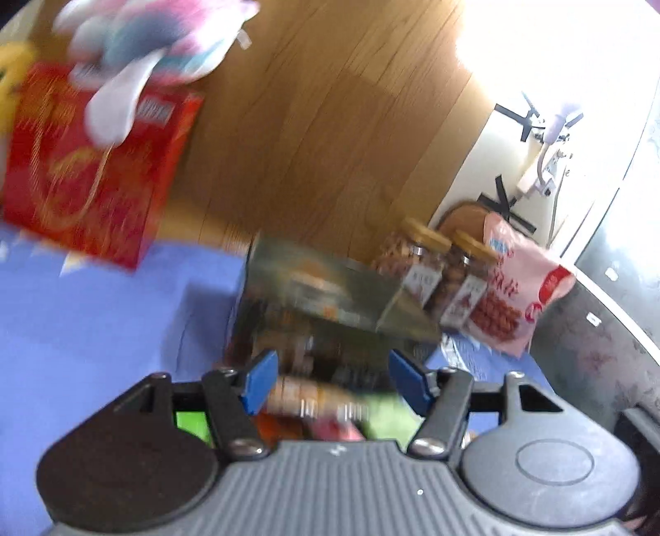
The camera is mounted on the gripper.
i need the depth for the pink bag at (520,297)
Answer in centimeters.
About 50.8 centimeters.
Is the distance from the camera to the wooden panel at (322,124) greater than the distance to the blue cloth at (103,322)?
Yes.
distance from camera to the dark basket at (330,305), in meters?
About 0.263 meters.
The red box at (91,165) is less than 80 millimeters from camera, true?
No.
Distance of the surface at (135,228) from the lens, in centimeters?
About 26.2 centimeters.
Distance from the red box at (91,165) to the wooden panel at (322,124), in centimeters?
About 29.2 centimeters.
